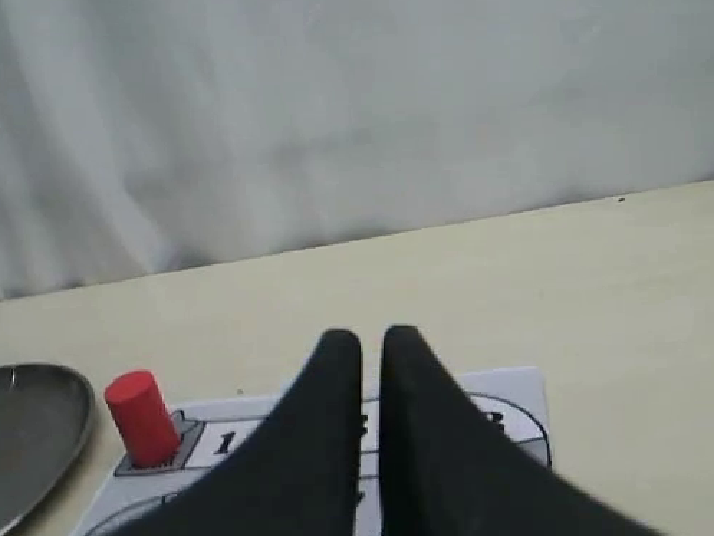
The range from the camera to the point at (56, 436) is 548 mm.
Between the point at (453, 416) and the board at (522, 394), the greater distance from the camera belongs to the board at (522, 394).
The z-distance from the camera to the point at (61, 513) is 474 mm.
In the real scene, the point at (285, 211) and the board at (522, 394) are separated by 375 mm, point to point.
The nearer to the camera, of the point at (7, 474) and the point at (285, 211), is the point at (7, 474).
